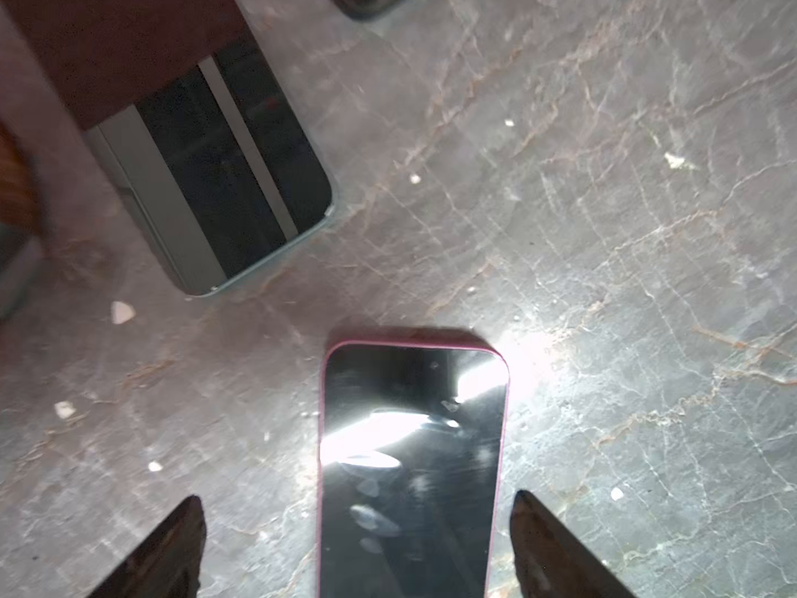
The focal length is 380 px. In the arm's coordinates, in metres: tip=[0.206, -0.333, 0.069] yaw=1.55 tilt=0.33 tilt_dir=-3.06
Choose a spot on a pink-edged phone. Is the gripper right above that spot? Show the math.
Pink-edged phone: pixel (412, 401)
Spot straight below the gripper: (358, 419)
Gap right in the picture ≈ 0.021 m
Gap up in the picture ≈ 0.007 m
Picture right, in the arm's axes = (cos(yaw), sin(yaw)) = (cos(1.55), sin(1.55)) = (0.021, 1.000)
Picture up, in the arm's axes = (-sin(yaw), cos(yaw)) = (-1.000, 0.021)
Move = gap right × picture right + gap up × picture up = 0.021 × (0.021, 1.000) + 0.007 × (-1.000, 0.021) = (-0.007, 0.021) m
New position = tip + move = (0.206, -0.333) + (-0.007, 0.021) = (0.199, -0.312) m
Length of the move = √((-0.007)² + 0.021²) = 0.022 m
Lined up (within 0.02 m)? 0.022 ≥ 0.02, so no
